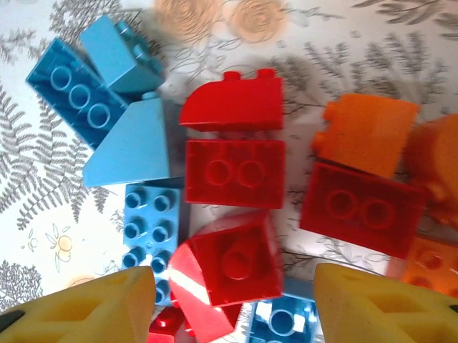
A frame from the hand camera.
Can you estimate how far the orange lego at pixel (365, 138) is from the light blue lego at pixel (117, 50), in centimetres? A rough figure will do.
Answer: 12
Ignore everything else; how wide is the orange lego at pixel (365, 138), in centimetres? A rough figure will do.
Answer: 4
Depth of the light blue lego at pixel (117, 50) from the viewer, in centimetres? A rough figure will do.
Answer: 14
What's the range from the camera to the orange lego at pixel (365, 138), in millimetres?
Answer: 118
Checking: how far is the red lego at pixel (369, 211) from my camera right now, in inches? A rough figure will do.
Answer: 5
